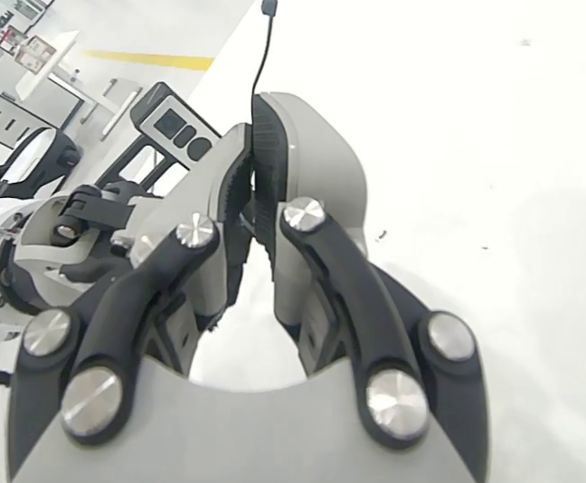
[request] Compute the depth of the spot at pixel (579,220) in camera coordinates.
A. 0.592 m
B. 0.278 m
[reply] B
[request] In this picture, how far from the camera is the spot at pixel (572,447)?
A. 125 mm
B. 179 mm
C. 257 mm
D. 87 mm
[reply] C
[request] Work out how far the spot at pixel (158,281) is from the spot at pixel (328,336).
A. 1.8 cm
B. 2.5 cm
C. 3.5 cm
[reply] C
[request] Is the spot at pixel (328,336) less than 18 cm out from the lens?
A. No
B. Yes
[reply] B
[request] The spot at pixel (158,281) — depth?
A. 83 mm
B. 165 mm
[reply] A
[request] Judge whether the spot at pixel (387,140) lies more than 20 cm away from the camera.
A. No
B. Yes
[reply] B
